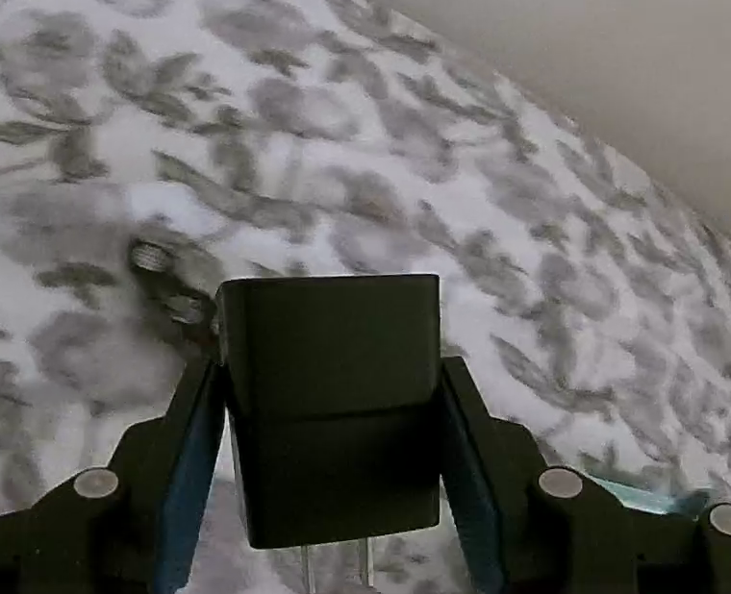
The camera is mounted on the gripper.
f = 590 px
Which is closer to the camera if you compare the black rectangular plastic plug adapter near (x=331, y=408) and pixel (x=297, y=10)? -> black rectangular plastic plug adapter near (x=331, y=408)
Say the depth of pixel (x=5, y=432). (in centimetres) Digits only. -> 20.6
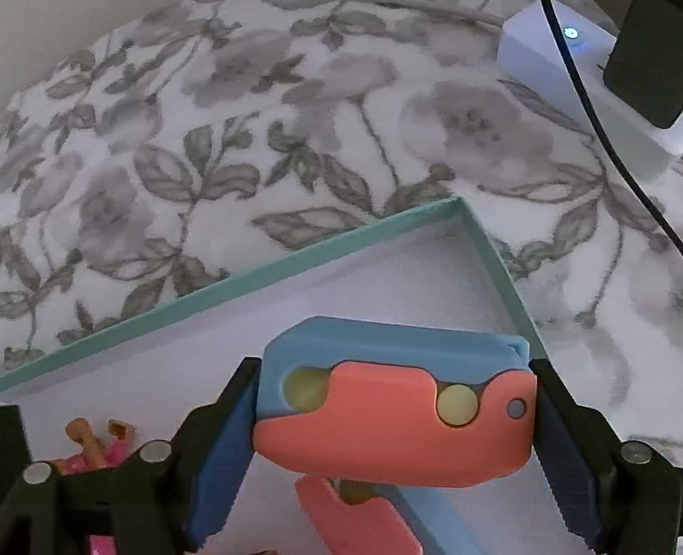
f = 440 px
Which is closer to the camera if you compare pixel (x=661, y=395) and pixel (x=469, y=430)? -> pixel (x=469, y=430)
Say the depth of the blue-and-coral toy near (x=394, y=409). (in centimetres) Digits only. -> 9.7
